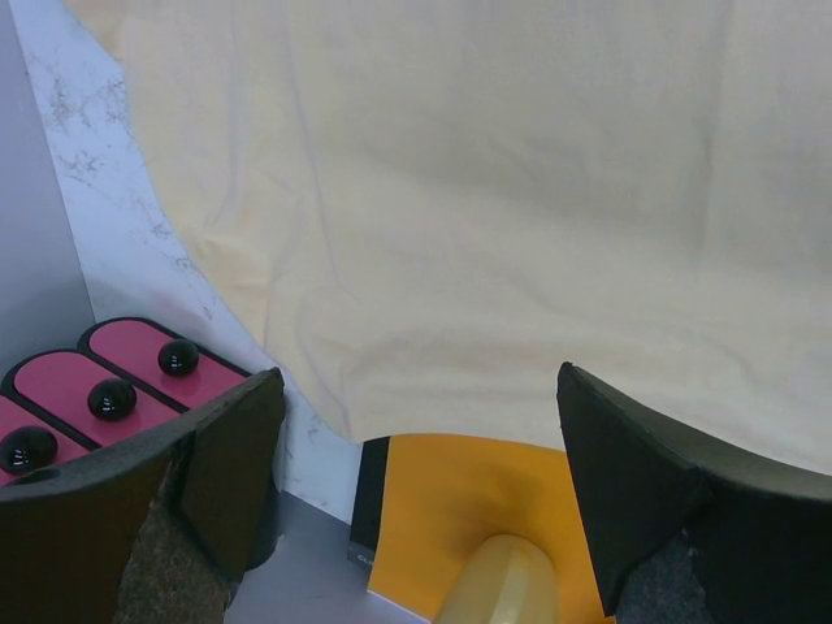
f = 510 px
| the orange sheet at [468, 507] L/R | right |
